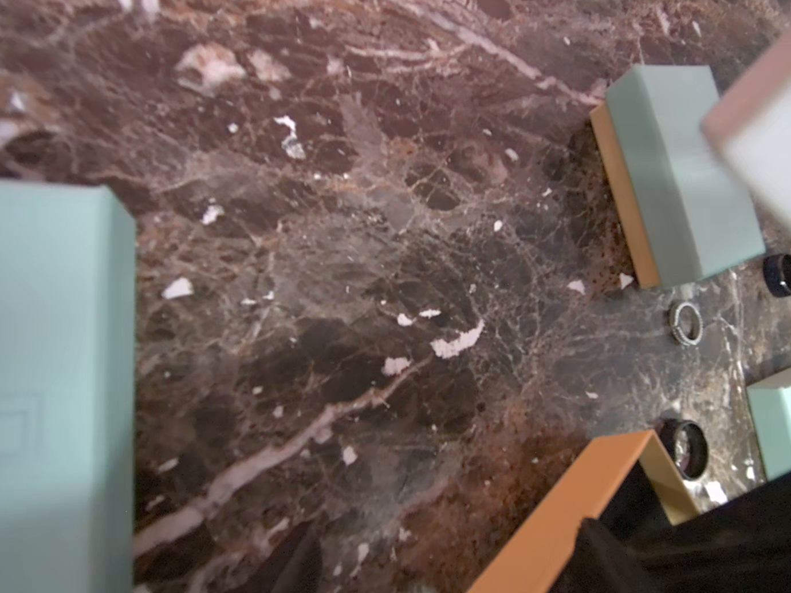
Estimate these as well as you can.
- Tool tip up/down in camera frame to the large mint box at 20,256: up
- L/R of the large mint box at 20,256 w.r.t. gripper: left
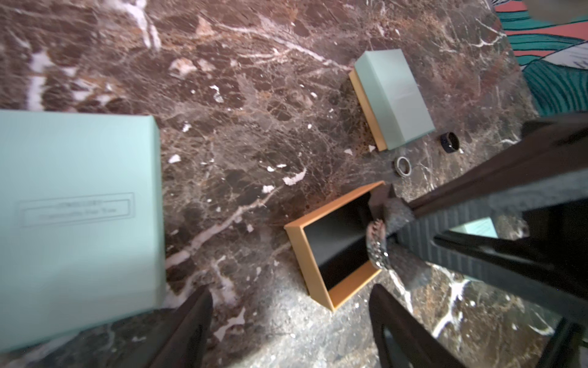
- Tool tip up/down in camera frame to the large mint box at 82,271: up
- L/R of the large mint box at 82,271 w.r.t. gripper: left
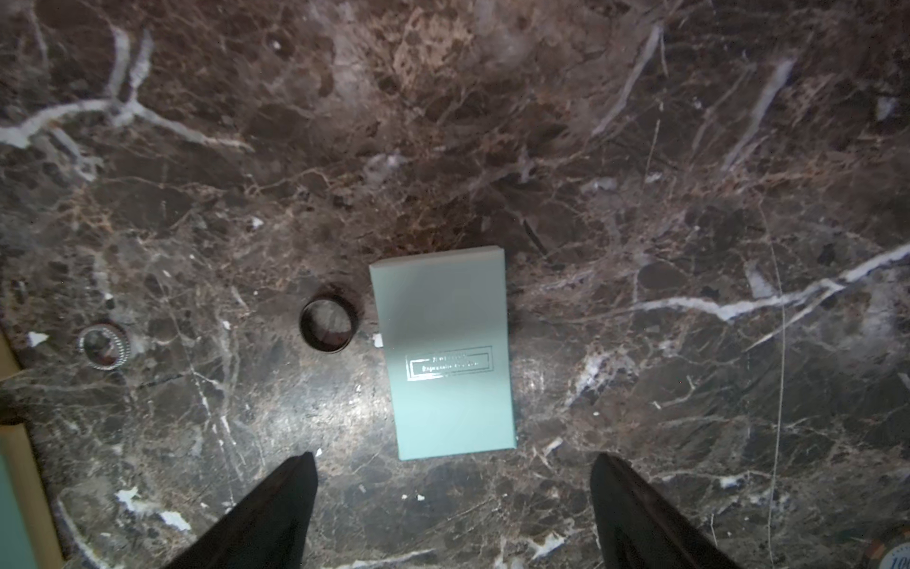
- Tool tip up/down in camera frame to the mint-green box at 441,293: up
